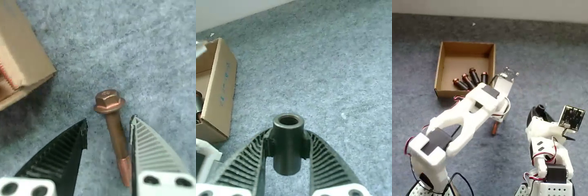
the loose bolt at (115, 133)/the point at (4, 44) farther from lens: loose bolt at (115, 133)
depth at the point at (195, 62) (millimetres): 119
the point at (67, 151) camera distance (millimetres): 100
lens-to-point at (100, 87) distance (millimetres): 124
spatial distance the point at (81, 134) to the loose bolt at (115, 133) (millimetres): 22
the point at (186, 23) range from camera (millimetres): 114
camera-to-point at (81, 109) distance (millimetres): 127
